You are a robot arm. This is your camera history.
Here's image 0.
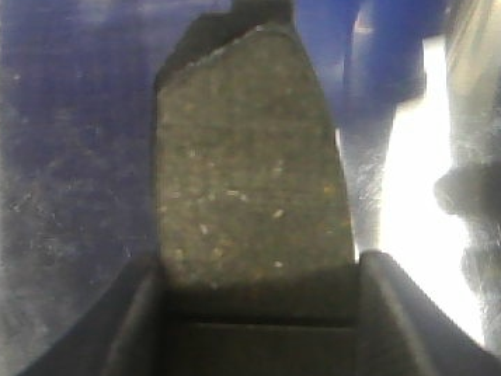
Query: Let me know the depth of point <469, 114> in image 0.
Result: 507 mm.
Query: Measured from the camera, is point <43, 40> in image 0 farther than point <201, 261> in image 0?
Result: Yes.
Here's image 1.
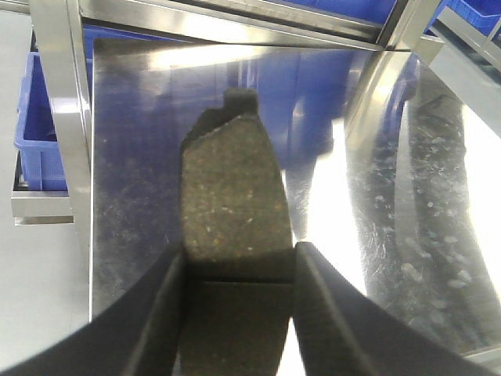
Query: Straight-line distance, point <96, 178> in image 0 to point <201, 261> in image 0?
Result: 302 mm.
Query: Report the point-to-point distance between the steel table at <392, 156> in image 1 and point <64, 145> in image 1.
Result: 549 mm.
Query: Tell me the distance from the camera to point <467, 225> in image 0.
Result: 436 mm.
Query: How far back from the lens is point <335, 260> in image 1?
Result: 392 mm.
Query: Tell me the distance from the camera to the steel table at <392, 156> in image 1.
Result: 532 mm.
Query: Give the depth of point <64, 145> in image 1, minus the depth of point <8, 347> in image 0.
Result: 365 mm.
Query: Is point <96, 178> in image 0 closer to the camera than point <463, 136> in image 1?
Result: Yes.
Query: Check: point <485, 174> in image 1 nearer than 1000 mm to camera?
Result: Yes.
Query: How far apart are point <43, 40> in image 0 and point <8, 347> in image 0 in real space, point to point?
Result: 229 mm.
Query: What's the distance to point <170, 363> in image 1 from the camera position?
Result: 96 mm.
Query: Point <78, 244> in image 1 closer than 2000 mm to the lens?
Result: Yes.
